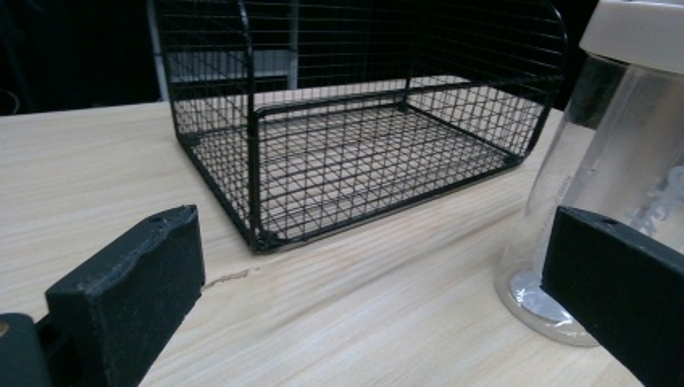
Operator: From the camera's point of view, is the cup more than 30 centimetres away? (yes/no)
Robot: no
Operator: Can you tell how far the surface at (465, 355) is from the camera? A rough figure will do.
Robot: About 19 centimetres from the camera.
